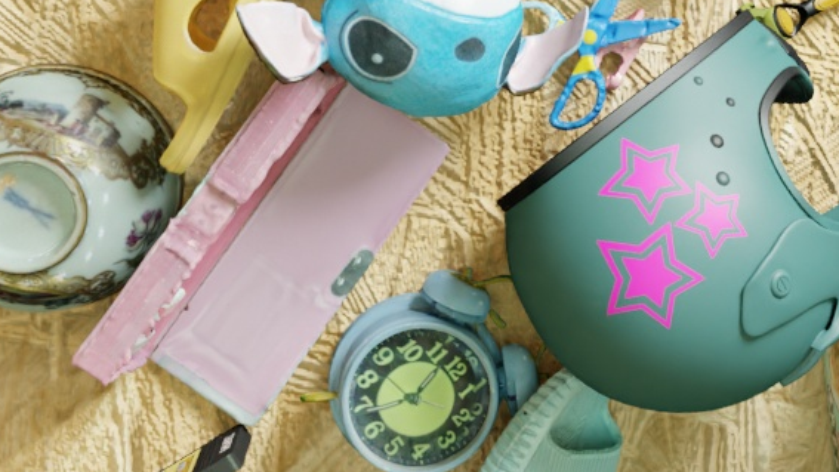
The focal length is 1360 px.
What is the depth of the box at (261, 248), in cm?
85.3
